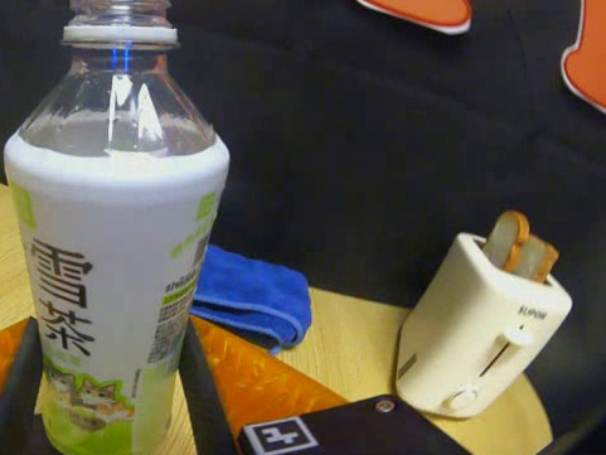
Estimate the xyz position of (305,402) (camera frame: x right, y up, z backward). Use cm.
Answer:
(0.7, -5.6, -10.7)

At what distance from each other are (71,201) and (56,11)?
431 mm

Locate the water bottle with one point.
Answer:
(114,279)

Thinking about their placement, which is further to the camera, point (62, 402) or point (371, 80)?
point (371, 80)

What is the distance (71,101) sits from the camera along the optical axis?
74 millimetres

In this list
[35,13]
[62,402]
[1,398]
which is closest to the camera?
[1,398]

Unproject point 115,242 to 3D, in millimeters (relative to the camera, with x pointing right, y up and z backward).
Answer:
(-39, -4, -79)

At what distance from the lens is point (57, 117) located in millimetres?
72

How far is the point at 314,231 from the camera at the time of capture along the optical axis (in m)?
0.44

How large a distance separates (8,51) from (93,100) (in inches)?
17.99

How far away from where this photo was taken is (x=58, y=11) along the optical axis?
0.33 meters

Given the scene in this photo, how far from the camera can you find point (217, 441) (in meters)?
0.09

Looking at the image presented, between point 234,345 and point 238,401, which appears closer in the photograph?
point 238,401

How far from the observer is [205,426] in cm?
9.8

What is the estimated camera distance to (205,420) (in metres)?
0.10

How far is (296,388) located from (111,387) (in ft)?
0.19

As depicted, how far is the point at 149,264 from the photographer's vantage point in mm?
87

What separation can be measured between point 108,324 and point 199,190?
0.154ft
